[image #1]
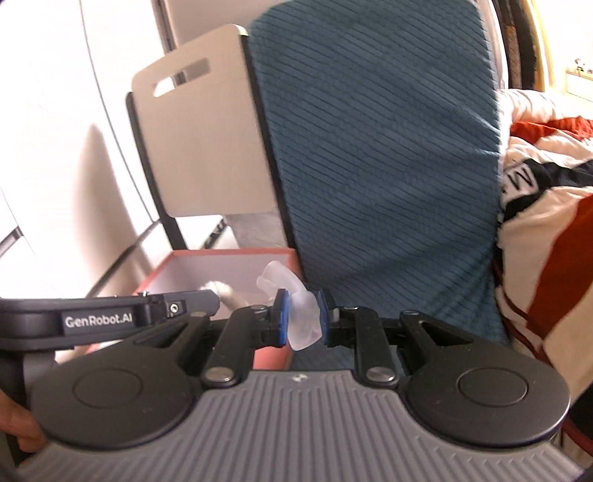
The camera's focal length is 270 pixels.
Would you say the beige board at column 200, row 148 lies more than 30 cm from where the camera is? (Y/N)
Y
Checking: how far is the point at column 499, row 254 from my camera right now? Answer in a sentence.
Its depth is about 36.9 cm.
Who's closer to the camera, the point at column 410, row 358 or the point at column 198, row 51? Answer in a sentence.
It's the point at column 410, row 358.
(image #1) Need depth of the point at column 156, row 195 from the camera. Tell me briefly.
Maybe 55.7 cm.
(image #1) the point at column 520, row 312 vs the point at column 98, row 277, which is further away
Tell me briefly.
The point at column 98, row 277, I'd say.
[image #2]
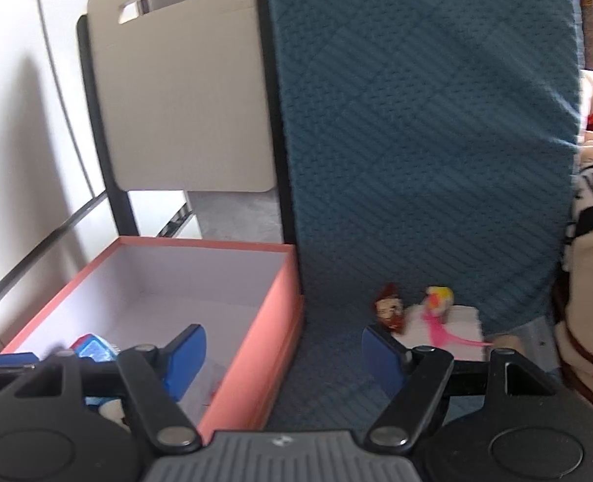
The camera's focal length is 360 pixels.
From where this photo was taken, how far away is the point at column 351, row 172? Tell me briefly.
Looks like 39.9 cm.
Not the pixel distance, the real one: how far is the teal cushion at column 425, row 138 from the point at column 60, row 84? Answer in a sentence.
They're about 66.7 cm apart.
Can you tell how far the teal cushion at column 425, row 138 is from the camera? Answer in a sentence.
I'd say 35.8 cm.
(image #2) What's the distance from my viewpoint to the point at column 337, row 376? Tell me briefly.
Depth: 41.9 cm.
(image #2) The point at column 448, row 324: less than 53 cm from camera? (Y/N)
Y
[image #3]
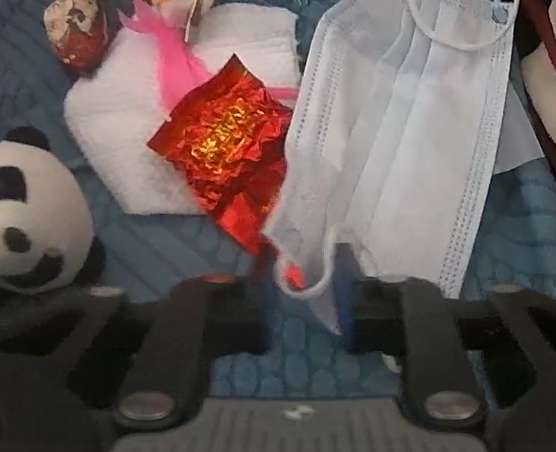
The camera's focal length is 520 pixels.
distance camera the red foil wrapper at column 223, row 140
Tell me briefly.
Roughly 20.4 cm.
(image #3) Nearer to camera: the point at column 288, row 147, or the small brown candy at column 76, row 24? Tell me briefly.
Looks like the point at column 288, row 147.
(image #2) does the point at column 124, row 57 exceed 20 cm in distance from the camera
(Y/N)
Y
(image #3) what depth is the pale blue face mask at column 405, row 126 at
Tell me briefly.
20.3 cm, roughly.
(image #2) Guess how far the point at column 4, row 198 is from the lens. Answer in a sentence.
It's 47.1 cm away.
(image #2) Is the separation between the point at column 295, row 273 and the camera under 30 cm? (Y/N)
N
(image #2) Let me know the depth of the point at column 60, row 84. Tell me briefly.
55.5 cm, roughly.
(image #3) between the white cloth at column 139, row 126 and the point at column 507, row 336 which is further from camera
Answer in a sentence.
My answer is the white cloth at column 139, row 126.
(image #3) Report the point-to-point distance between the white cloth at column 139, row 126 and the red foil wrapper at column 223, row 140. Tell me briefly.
Somewhere around 4.6 cm.
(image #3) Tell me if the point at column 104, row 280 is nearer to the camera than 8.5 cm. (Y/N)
N
